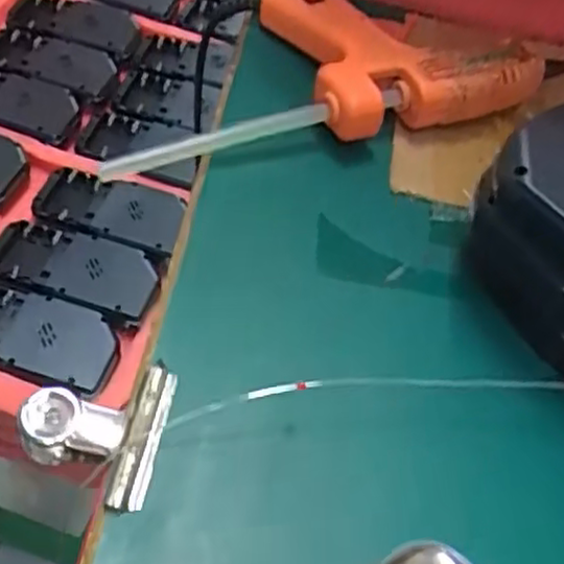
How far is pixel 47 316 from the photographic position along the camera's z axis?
48.6 centimetres

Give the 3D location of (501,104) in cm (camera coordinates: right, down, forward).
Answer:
(10.3, -8.3, 36.0)

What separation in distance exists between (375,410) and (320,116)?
14.2 centimetres

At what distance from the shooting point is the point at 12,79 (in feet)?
2.10

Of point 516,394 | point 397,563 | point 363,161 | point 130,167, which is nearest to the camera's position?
point 397,563

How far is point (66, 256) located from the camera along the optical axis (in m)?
0.52

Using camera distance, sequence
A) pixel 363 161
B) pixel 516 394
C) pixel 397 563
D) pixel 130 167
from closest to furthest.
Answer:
1. pixel 397 563
2. pixel 516 394
3. pixel 130 167
4. pixel 363 161

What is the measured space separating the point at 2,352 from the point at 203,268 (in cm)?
22.7

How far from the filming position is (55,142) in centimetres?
58.7

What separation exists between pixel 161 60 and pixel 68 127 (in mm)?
122

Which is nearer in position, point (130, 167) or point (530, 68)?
point (130, 167)

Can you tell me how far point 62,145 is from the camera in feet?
1.93

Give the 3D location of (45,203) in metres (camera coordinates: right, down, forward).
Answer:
(-0.172, -0.057, 0.556)

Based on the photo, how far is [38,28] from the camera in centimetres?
68.2

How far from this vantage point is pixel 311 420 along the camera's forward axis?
0.25 meters

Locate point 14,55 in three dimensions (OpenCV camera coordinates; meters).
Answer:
(-0.227, -0.191, 0.654)

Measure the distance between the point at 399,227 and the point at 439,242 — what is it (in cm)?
1.9

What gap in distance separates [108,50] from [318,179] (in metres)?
0.41

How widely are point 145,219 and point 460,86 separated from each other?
0.28m

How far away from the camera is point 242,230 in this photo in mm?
312

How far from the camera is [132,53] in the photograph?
26.69 inches

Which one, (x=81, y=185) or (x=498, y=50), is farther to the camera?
(x=81, y=185)
